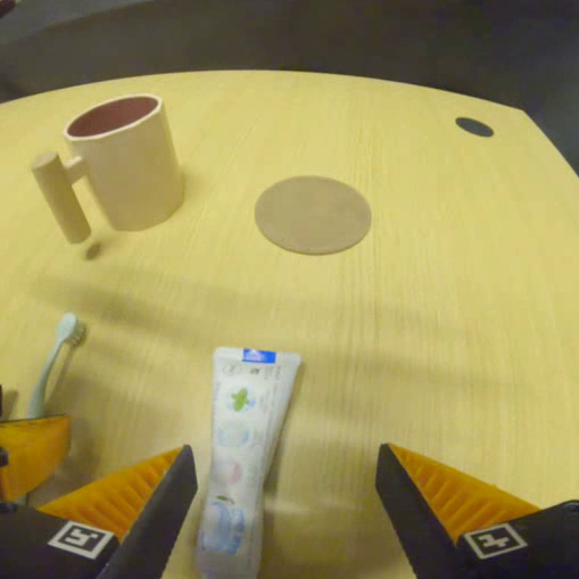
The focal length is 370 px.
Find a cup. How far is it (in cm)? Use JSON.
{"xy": [123, 164], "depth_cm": 22.5}
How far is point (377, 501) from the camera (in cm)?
16.8
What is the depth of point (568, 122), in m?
0.416
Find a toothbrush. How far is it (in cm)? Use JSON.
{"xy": [55, 357], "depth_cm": 20.4}
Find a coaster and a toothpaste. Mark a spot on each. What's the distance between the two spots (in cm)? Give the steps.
Coaster: pixel (313, 214), depth ≈ 29.2 cm
Toothpaste: pixel (241, 465), depth ≈ 16.3 cm
Offset in the image plane ≈ 17.6 cm
Depth offset = 29.2 - 16.3 = 12.9 cm
Distance = √(offset in the image plane² + depth offset²) = √(17.6² + 12.9²) = 21.8 cm
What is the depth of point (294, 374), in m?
0.203
